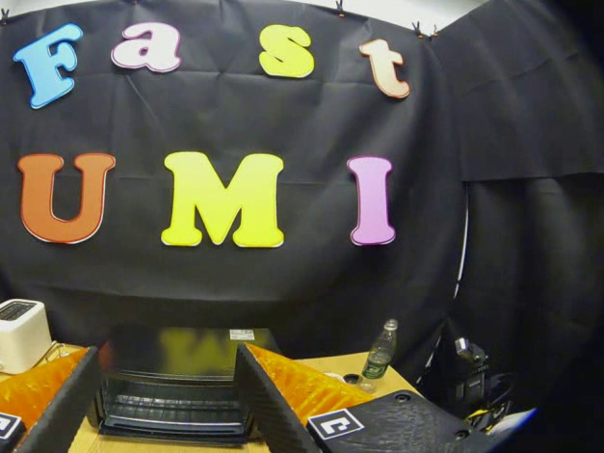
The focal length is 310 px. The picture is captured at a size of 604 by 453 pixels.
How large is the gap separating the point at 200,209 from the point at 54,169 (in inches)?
18.42

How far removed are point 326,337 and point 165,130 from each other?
0.868 m

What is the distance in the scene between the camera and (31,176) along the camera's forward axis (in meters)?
0.626

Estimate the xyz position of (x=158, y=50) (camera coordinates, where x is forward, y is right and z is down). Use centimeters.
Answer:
(77.5, -40.4, -66.4)

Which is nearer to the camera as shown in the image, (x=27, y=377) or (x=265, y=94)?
(x=27, y=377)

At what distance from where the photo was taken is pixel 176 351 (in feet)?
1.522

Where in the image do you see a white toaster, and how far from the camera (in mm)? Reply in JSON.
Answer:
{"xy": [12, 334], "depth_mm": 389}

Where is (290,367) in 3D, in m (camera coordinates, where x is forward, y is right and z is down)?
(0.125, 0.000, 0.070)

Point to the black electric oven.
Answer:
(177, 389)

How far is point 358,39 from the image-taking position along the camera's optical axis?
0.971 metres

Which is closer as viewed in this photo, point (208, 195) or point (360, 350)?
point (208, 195)

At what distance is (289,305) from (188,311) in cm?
29.0

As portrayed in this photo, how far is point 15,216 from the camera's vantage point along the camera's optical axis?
0.602 meters

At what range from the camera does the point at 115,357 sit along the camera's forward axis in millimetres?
392

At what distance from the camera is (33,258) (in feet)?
2.038

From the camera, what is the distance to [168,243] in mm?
775

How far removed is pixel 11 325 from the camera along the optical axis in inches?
15.69

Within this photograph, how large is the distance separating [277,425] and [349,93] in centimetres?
105.6

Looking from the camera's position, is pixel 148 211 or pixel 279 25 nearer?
pixel 148 211
